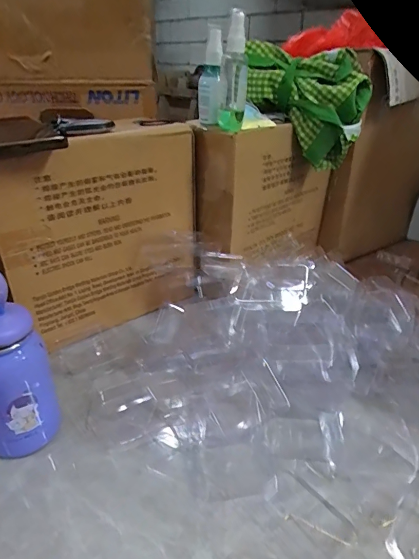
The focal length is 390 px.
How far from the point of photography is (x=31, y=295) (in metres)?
0.50

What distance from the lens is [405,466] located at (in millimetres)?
395

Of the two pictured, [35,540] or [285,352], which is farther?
[285,352]

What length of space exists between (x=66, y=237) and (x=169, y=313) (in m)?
0.17

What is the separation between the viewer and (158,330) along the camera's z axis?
21.67 inches

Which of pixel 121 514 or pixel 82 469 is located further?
pixel 82 469

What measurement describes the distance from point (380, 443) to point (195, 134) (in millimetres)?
453

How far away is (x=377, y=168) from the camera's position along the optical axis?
0.77 meters

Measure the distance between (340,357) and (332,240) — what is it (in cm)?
37.6

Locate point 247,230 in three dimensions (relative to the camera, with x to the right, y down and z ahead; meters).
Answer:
(0.060, -0.076, 0.619)

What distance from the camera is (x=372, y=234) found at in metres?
0.88

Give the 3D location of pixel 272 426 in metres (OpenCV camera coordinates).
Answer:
(0.069, 0.162, 0.433)

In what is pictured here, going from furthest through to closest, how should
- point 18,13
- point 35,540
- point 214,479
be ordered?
point 18,13, point 214,479, point 35,540

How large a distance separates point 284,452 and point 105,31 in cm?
73.7

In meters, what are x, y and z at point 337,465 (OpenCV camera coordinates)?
(0.130, 0.189, 0.399)

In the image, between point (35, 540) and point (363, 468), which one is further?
point (363, 468)

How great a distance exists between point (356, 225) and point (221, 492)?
0.61m

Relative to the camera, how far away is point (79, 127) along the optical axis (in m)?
0.48

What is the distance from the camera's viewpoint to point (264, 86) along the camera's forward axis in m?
0.60

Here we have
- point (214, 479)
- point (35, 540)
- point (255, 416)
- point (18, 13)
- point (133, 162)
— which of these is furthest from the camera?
point (18, 13)

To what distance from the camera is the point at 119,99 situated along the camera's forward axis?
68.9cm

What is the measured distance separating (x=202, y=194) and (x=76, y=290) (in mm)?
230

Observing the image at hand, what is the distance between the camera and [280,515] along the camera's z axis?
0.36m
